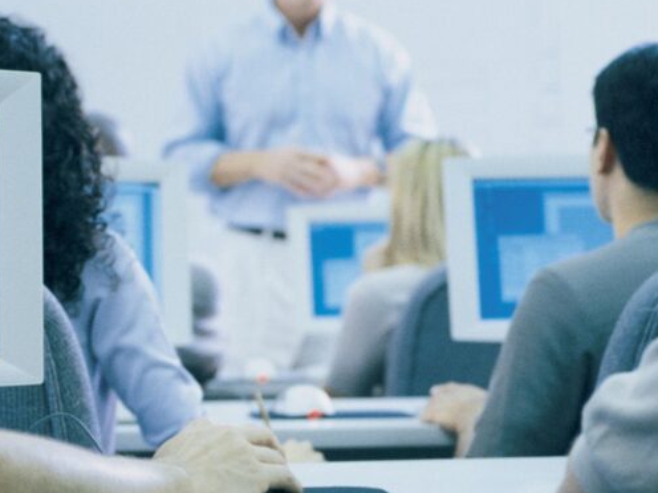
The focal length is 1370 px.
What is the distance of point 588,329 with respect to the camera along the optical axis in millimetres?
1954

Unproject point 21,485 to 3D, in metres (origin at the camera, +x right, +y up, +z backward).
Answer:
(-0.23, -0.18, -1.01)

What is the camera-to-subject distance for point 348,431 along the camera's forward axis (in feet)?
7.80

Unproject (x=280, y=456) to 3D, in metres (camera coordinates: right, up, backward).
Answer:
(-0.05, -0.20, -1.31)

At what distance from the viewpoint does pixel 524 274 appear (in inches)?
104

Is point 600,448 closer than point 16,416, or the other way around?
point 600,448

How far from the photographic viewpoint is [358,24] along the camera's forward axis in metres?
5.35

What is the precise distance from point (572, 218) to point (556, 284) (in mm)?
743

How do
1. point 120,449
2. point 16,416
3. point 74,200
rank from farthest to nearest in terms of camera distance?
point 120,449 → point 74,200 → point 16,416

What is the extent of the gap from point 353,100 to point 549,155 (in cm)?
259

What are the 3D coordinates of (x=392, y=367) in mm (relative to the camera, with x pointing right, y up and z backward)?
(137, -264, -2974)

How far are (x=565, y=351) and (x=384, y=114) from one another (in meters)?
3.43

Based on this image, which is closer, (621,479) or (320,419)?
(621,479)

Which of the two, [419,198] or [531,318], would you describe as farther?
[419,198]

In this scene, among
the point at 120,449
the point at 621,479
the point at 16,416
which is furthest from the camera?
the point at 120,449

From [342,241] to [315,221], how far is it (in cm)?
11

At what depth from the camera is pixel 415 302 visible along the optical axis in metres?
2.82

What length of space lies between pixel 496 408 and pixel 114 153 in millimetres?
1804

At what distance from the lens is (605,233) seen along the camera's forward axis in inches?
107

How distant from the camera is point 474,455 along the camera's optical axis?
1.99 metres

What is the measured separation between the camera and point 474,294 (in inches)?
103

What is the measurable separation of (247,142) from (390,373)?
2387mm

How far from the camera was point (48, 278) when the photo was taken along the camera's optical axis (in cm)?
187
